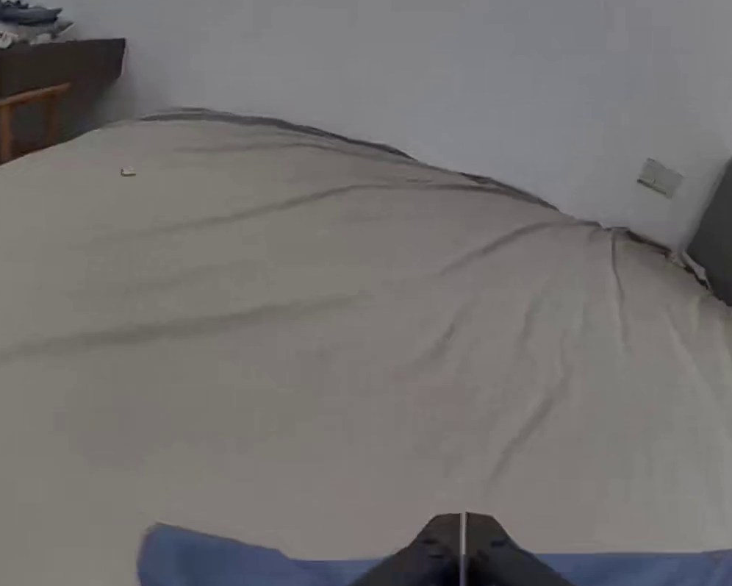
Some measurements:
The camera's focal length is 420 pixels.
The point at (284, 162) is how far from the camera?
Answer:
92.7cm
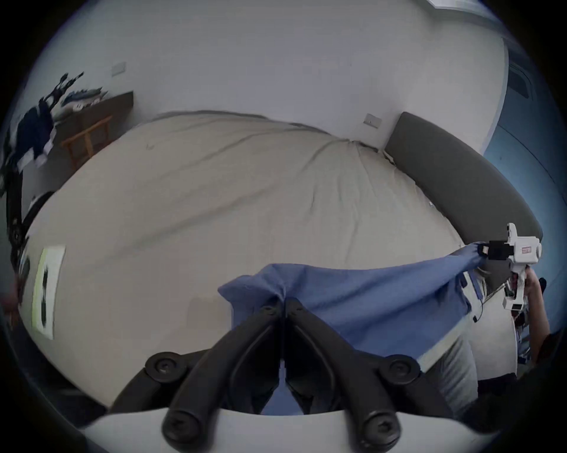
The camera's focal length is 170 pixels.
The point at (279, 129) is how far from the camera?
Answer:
90.6cm
